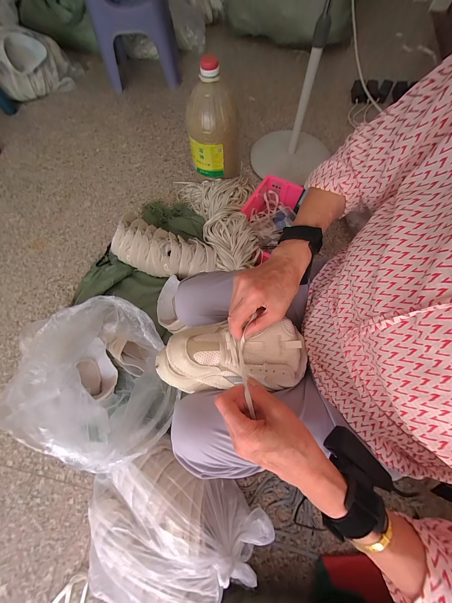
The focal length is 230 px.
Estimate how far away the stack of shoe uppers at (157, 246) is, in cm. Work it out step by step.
Endpoints: (116, 229), (217, 269)
Actual span ≈ 40.2 cm
Apparent span = √((217 - 116)² + (269 - 229)²) = 109 px
Distance = focal length × actual span / apparent span = 230 × 40.2 / 109 = 84.8 cm
